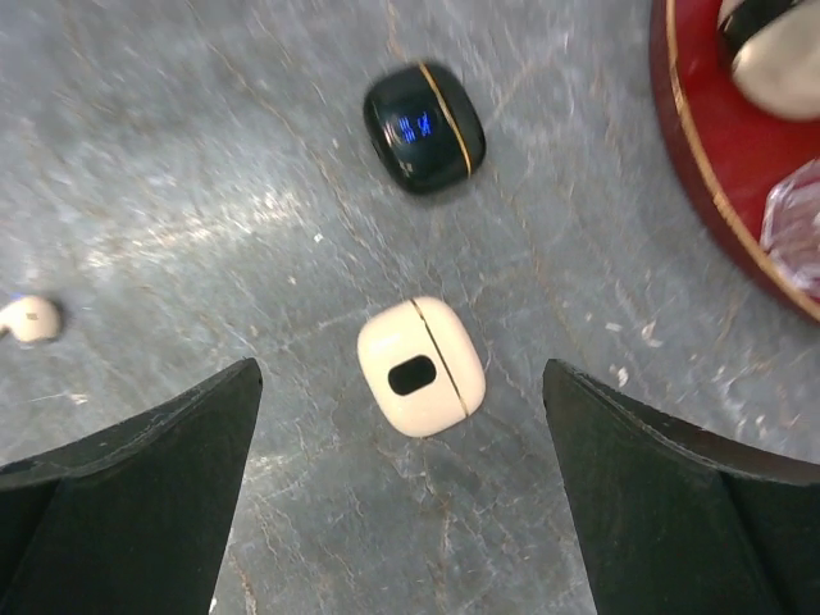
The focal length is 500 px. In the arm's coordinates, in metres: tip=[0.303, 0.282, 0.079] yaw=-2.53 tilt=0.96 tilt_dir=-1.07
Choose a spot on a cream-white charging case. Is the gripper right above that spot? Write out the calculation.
Cream-white charging case: pixel (419, 361)
Spot straight below the gripper: (384, 372)
Offset right in the picture ≈ 0.014 m
Offset up in the picture ≈ 0.004 m
Picture right, in the arm's axes = (cos(yaw), sin(yaw)) = (cos(-2.53), sin(-2.53)) = (-0.819, -0.574)
Picture up, in the arm's axes = (-sin(yaw), cos(yaw)) = (0.574, -0.819)
Move = offset right · picture right + offset up · picture up = 0.014 · (-0.819, -0.574) + 0.004 · (0.574, -0.819) = (-0.009, -0.011) m
New position = tip + move = (0.303, 0.282) + (-0.009, -0.011) = (0.294, 0.271) m
Distance to move = √((-0.009)² + (-0.011)²) = 0.014 m
Lined up (within 0.02 m)? 0.014 < 0.02, so yes
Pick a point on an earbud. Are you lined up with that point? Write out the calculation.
Earbud: pixel (32, 319)
Spot straight below the gripper: (384, 372)
Offset right in the picture ≈ -0.133 m
Offset up in the picture ≈ 0.020 m
Picture right, in the arm's axes = (cos(yaw), sin(yaw)) = (cos(-2.53), sin(-2.53)) = (-0.819, -0.574)
Picture up, in the arm's axes = (-sin(yaw), cos(yaw)) = (0.574, -0.819)
Move = offset right · picture right + offset up · picture up = -0.133 · (-0.819, -0.574) + 0.020 · (0.574, -0.819) = (0.120, 0.060) m
New position = tip + move = (0.303, 0.282) + (0.120, 0.060) = (0.423, 0.342) m
Distance to move = √(0.120² + 0.060²) = 0.134 m
Lined up (within 0.02 m)? 0.134 ≥ 0.02, so no
